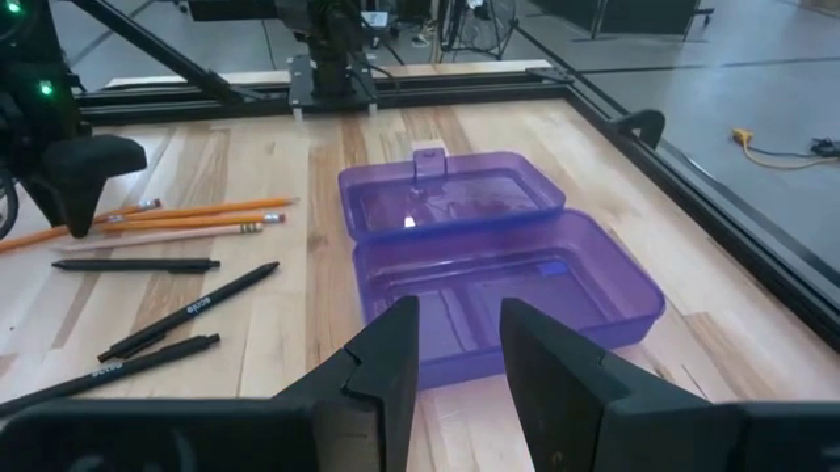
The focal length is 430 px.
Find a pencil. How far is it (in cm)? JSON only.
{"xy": [250, 228], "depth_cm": 42.0}
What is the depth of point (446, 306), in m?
0.354
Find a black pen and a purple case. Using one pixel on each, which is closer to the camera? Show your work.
Black pen: at (150, 334), depth ≈ 31.9 cm
Purple case: at (465, 230), depth ≈ 38.7 cm
Compare the depths: 31.9 < 38.7
Answer: black pen
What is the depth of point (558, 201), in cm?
41.7
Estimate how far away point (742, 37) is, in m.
3.977
